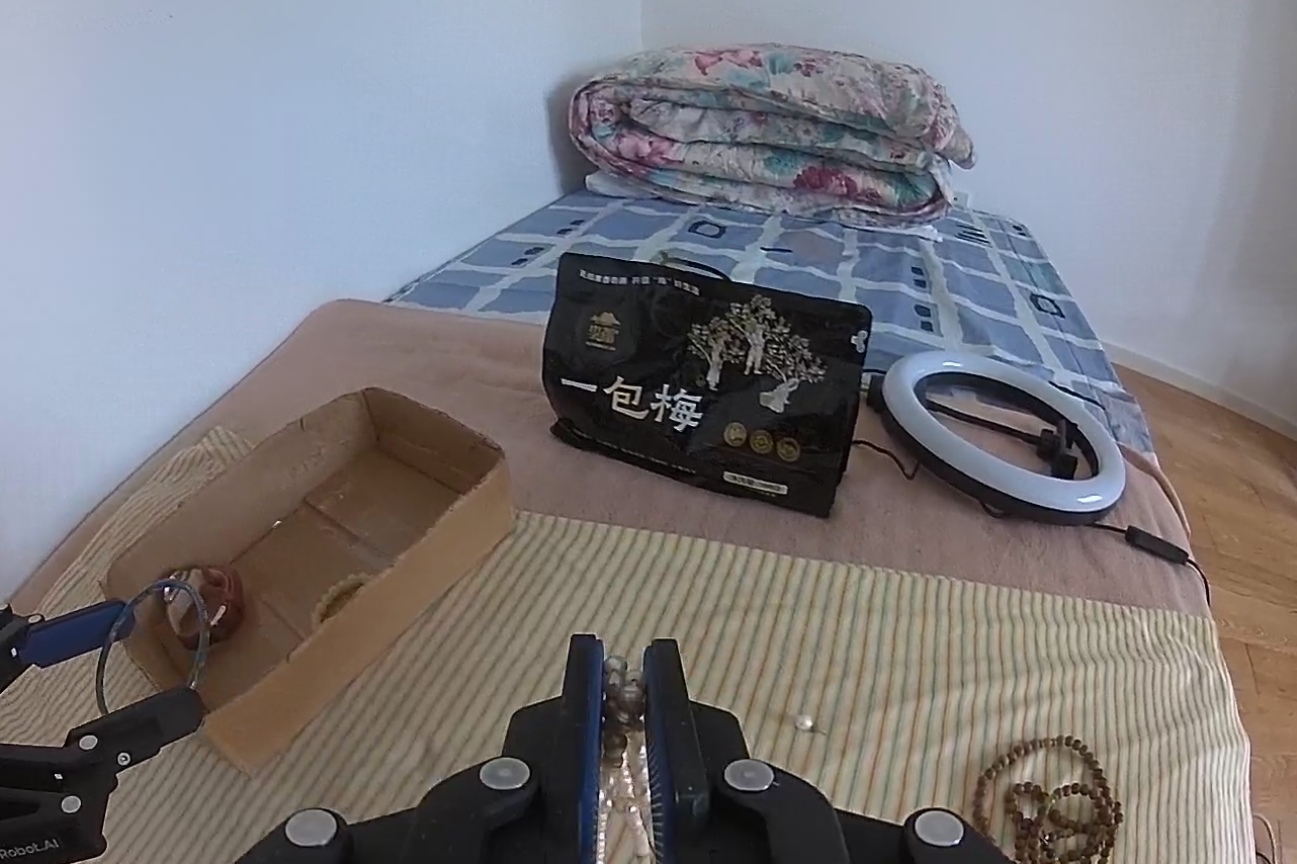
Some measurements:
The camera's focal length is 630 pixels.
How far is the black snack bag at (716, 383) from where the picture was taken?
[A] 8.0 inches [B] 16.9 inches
[B] 16.9 inches
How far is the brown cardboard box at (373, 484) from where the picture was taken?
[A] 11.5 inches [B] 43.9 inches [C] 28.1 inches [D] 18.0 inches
[D] 18.0 inches
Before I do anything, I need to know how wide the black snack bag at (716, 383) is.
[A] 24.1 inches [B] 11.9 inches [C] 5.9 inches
[C] 5.9 inches
